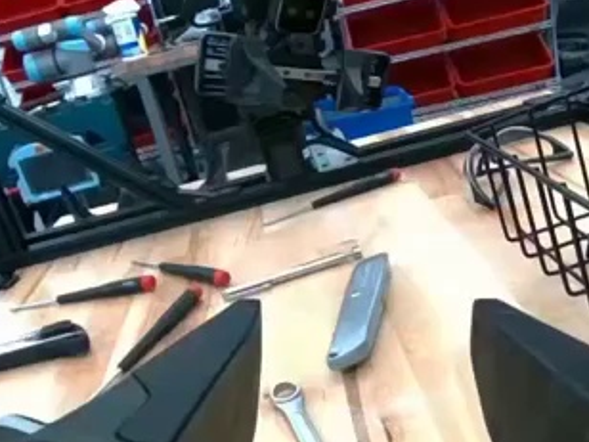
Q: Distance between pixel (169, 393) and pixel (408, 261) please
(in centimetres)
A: 47.0 centimetres or so.
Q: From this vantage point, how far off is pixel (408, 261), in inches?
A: The depth is 20.7 inches.
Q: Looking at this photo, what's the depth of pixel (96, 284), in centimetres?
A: About 65.8 centimetres.
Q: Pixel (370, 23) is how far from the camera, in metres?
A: Looks like 3.464 metres.
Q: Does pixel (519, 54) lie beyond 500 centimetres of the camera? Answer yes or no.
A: No.
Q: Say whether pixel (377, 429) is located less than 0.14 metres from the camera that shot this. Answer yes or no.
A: No.
